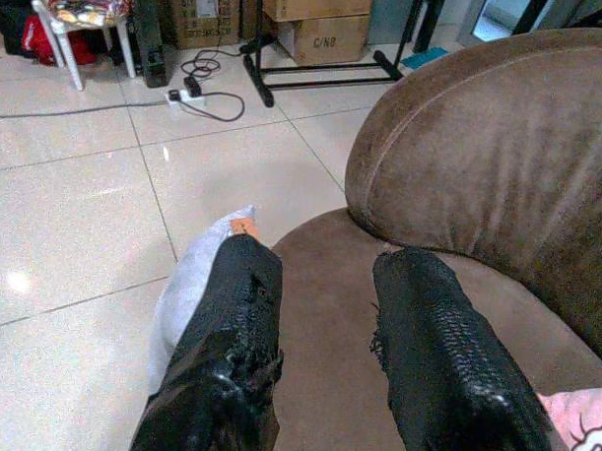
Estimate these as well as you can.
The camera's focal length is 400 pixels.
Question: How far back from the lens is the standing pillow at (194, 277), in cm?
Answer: 58.6 centimeters

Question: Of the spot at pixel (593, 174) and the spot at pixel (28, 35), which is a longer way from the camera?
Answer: the spot at pixel (28, 35)

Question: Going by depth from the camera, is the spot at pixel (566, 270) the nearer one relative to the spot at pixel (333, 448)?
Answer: no

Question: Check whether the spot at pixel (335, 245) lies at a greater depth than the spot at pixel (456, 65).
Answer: yes

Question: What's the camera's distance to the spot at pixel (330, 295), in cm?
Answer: 55.7 centimeters

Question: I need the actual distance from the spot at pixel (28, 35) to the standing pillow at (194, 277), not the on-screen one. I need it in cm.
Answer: 150.4 centimeters

